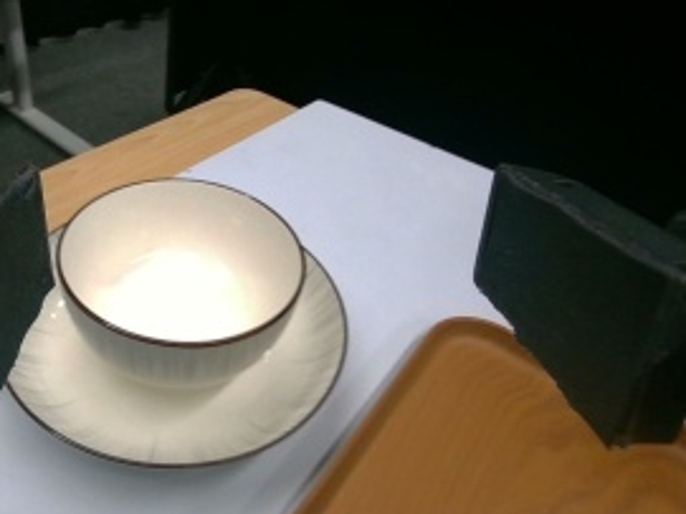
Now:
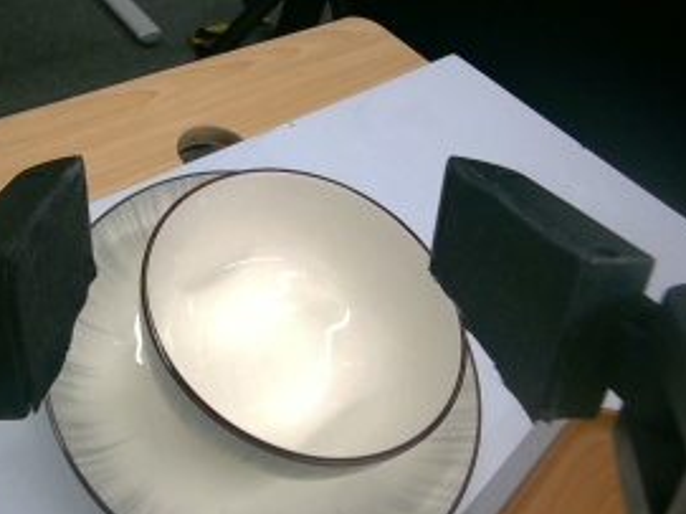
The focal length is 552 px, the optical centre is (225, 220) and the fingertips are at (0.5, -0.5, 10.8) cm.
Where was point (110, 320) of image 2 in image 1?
[52, 325]
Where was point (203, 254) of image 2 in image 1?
[113, 255]
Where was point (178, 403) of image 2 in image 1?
[116, 349]
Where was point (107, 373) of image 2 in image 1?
[55, 361]
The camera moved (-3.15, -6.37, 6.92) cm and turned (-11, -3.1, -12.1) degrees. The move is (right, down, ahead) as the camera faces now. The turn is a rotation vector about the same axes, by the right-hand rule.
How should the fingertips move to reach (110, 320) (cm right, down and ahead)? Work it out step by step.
In image 1: (52, 325)
Lens distortion: small
Corrected for the turn = (52, 325) rotated by (11, 3.1, 12.1) degrees = (79, 183)
Disparity in y = 183 - 320 = -137 px
Pixels from centre = 183 - 220 = -37 px
Depth = (focal length * move down - pixels from centre * move ahead) / disparity = (552 * (-6.37) - (-37) * 6.92) / (-137) = (-3516.24 - (-256.04)) / (-137) = -3260.2 / (-137) = 23.8 cm
Right of the camera = (x - centre x) * depth / focal length = (110 - 225) * 23.8 / 552 = -5.0 cm
Down from the camera = (y - centre y) * depth / focal length = (320 - 220) * 23.8 / 552 = 4.3 cm
Offset = (right, down, depth) - fingertips = (-5.0, 4.3, 23.8) - (0.5, -0.5, 10.8) = (-5.5, 4.8, 13.0) cm
If I closed now, would that point be between the fingertips? no
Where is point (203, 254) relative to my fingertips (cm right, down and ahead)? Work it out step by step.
In image 1: (113, 255)
Lens distortion: small
Corrected for the turn = (113, 255) rotated by (11, 3.1, 12.1) degrees = (149, 128)
Disparity in y = 128 - 254 = -126 px
Pixels from centre = 128 - 220 = -92 px
Depth = (focal length * move down - pixels from centre * move ahead) / disparity = (552 * (-6.37) - (-92) * 6.92) / (-126) = (-3516.24 - (-636.64)) / (-126) = -2879.6 / (-126) = 22.9 cm
Right of the camera = (x - centre x) * depth / focal length = (203 - 225) * 22.9 / 552 = -0.9 cm
Down from the camera = (y - centre y) * depth / focal length = (254 - 220) * 22.9 / 552 = 1.4 cm
Offset = (right, down, depth) - fingertips = (-0.9, 1.4, 22.9) - (0.5, -0.5, 10.8) = (-1.4, 1.9, 12.1) cm
If I closed now, would that point be between the fingertips? no
